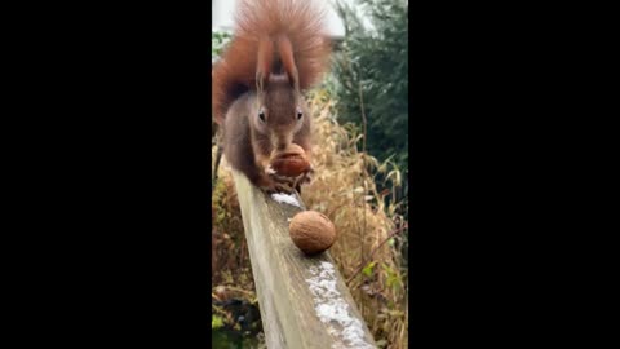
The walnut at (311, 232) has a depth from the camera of 0.82 meters.
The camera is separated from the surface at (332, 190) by 0.90 meters.
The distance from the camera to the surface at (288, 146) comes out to 0.89 meters.
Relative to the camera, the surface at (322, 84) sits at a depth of 0.89 meters.
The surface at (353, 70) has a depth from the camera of 0.88 meters.
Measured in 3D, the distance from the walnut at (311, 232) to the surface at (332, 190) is 0.09 meters.
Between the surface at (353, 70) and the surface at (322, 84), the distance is 0.03 meters.
